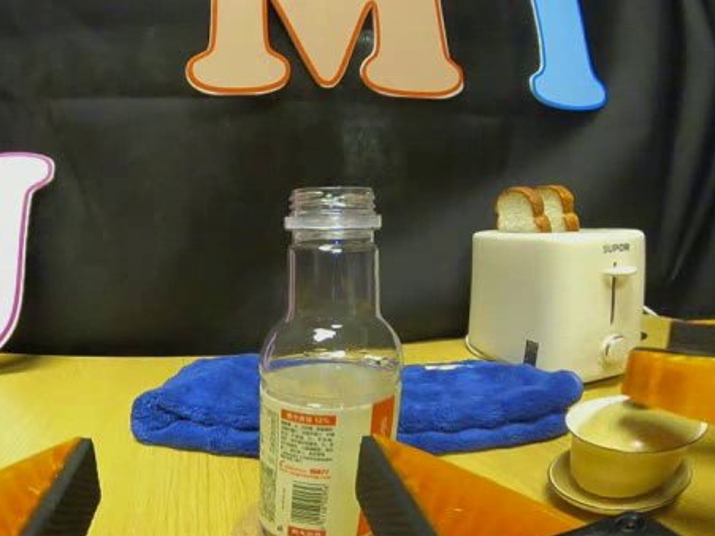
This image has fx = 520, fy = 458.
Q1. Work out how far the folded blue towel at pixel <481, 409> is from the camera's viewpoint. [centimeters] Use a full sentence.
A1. The distance between the lens and the folded blue towel at pixel <481, 409> is 34.5 centimeters.

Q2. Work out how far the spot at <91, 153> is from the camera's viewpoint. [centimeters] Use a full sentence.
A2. The distance between the lens and the spot at <91, 153> is 47.1 centimeters.

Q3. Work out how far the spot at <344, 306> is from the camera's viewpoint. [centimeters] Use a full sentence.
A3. The distance between the lens and the spot at <344, 306> is 18.5 centimeters.

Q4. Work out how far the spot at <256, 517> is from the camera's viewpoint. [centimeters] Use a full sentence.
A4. The distance between the lens and the spot at <256, 517> is 24.6 centimeters.

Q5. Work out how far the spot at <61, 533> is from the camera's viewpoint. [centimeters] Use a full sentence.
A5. The distance between the lens and the spot at <61, 533> is 9.0 centimeters.

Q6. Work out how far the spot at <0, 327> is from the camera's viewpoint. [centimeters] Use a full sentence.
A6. The distance between the lens and the spot at <0, 327> is 41.7 centimeters.

